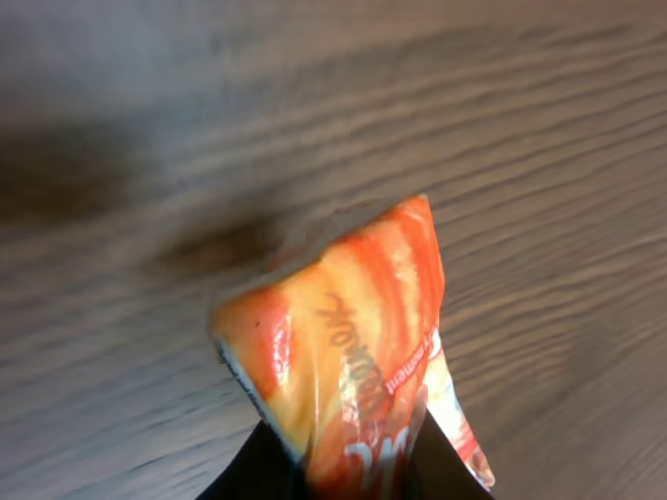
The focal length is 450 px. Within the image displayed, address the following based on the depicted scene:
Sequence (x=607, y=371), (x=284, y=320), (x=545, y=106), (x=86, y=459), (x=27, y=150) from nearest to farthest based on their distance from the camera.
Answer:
(x=284, y=320), (x=27, y=150), (x=86, y=459), (x=545, y=106), (x=607, y=371)

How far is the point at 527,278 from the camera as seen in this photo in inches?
8.66

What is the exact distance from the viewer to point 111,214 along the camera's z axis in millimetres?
130

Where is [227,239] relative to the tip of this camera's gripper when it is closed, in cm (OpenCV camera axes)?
(-3.7, -3.7, 5.1)

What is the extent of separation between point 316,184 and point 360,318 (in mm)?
95

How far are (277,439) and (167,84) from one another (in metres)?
0.106

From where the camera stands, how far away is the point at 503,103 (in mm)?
192

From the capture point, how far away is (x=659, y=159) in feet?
0.850

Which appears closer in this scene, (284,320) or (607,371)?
(284,320)

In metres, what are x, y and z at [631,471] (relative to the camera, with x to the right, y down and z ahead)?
(0.217, 0.162, 0.316)

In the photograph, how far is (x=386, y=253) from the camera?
0.075 metres

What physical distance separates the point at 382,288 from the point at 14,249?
103 mm

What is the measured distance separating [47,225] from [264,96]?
7.2 centimetres

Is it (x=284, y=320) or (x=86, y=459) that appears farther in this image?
(x=86, y=459)

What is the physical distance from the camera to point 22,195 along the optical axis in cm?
11.9

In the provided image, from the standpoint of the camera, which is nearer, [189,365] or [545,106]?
[189,365]

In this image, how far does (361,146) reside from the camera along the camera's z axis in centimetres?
16.3

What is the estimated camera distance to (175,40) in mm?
129

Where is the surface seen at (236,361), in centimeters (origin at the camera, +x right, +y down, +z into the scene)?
(-1.4, 1.6, 6.4)

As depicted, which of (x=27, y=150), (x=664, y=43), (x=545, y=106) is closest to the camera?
(x=27, y=150)

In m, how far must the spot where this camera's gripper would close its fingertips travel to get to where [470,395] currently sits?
0.141

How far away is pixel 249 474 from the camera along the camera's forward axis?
0.060 metres

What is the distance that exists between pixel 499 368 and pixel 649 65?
7.28 inches

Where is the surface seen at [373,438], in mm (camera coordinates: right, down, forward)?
(6, 28, 67)

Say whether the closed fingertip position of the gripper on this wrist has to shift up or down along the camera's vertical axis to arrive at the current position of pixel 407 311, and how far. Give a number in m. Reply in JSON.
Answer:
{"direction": "up", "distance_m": 0.024}

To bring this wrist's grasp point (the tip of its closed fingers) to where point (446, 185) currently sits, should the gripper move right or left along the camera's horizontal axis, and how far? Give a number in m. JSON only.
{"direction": "right", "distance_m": 0.044}
